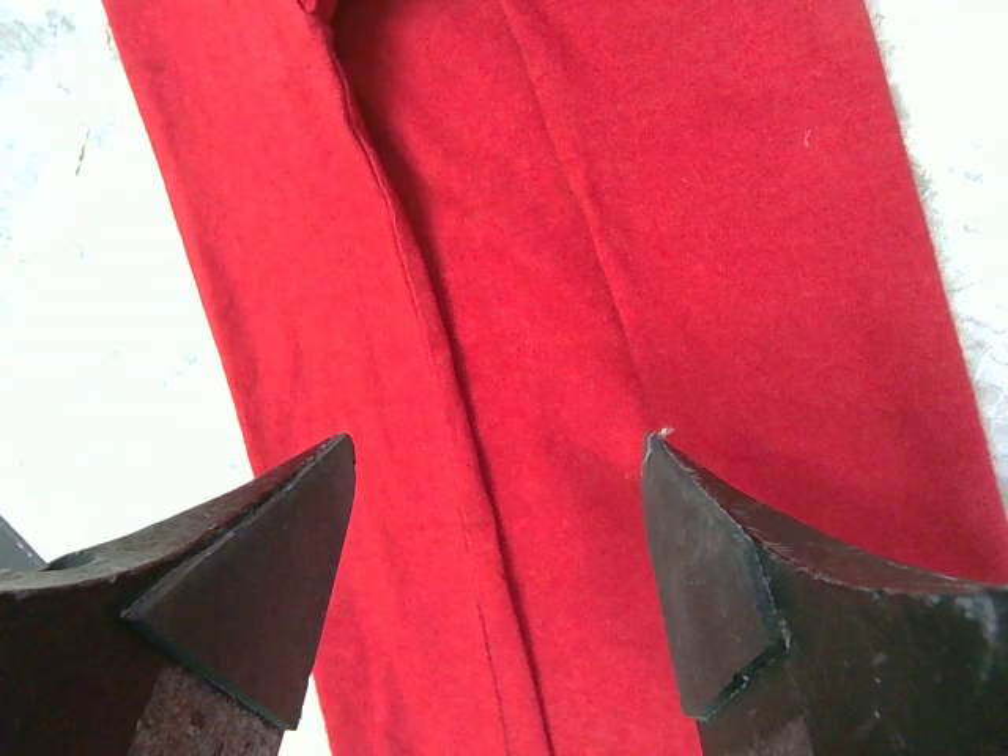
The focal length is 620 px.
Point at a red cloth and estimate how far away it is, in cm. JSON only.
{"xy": [509, 237], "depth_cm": 21.4}
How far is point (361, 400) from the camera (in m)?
0.257
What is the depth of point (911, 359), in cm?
18.0
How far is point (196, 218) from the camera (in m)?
0.271
